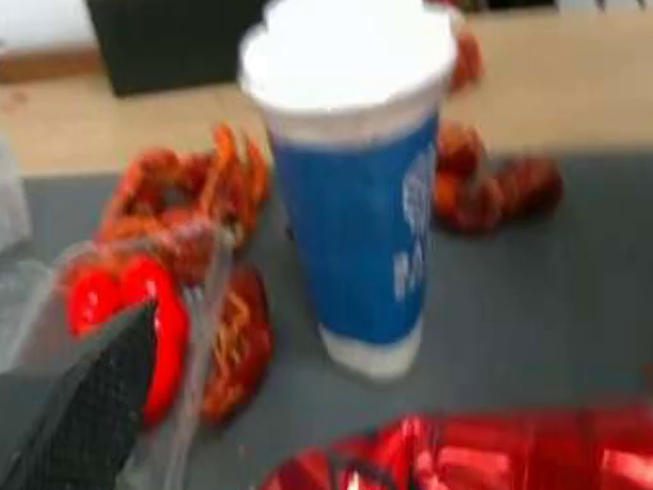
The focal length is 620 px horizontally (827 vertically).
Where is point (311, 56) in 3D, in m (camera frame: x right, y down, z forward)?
(-0.006, -0.057, 0.256)

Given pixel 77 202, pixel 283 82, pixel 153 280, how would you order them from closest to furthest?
pixel 283 82, pixel 153 280, pixel 77 202

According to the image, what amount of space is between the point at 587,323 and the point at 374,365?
0.107 meters

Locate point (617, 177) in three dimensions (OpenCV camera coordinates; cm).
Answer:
(18.3, -3.2, 38.0)

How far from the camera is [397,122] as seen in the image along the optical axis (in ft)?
0.796

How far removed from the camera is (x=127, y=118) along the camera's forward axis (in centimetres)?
58.5

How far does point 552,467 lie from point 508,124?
31.4cm

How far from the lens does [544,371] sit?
28.3 cm

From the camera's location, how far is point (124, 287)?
34.8 cm

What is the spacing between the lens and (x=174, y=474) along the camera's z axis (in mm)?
277

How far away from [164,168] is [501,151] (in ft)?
0.772

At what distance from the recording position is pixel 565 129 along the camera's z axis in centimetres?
44.9

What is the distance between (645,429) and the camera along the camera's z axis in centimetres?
18.9

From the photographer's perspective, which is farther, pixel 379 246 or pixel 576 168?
pixel 576 168

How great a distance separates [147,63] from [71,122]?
8.4 cm

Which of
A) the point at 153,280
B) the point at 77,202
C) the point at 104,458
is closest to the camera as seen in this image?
the point at 104,458

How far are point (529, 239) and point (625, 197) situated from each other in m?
0.066

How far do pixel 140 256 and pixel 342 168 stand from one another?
164 millimetres

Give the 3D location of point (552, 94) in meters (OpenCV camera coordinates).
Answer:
(0.181, -0.091, 0.491)

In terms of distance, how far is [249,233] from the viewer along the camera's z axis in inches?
15.73

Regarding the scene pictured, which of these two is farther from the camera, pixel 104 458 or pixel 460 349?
pixel 460 349

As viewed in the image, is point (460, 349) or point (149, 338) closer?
point (149, 338)

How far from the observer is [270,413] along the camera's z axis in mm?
301
